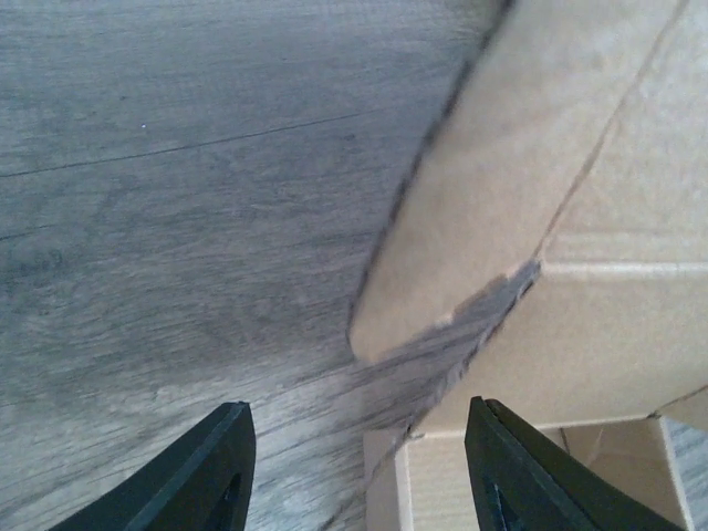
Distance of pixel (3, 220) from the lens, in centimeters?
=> 20.0 cm or so.
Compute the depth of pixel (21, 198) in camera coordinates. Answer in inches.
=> The camera is 8.1 in from pixel (21, 198).
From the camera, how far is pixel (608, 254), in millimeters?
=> Estimated at 94 mm.
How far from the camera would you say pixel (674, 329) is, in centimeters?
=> Looks like 11.6 cm.
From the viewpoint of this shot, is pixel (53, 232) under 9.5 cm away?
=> no
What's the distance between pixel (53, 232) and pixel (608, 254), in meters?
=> Roughly 0.228 m.
